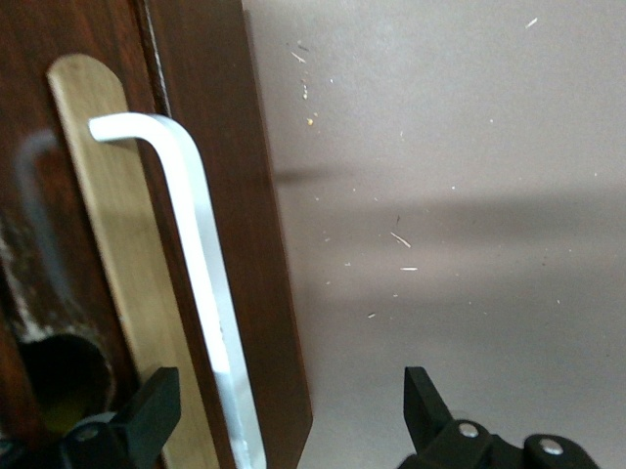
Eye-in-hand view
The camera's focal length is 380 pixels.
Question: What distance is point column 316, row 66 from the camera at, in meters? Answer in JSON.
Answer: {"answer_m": 0.250}

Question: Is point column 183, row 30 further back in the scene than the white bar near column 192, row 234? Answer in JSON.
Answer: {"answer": true}

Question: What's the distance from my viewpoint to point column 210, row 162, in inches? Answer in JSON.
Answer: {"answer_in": 7.5}

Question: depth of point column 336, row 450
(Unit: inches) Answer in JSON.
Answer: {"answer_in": 13.3}

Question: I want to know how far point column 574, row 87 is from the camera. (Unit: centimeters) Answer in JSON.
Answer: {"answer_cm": 21.8}

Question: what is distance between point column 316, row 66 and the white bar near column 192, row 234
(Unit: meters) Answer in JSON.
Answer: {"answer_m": 0.171}

